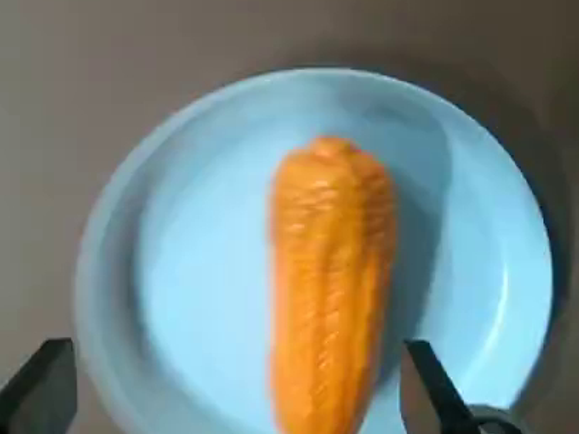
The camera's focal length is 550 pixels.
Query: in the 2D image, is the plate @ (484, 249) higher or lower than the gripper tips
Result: higher
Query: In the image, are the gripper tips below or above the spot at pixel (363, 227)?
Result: below
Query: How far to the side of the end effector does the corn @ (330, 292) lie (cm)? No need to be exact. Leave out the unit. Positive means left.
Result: -3
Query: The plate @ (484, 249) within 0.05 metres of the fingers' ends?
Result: no
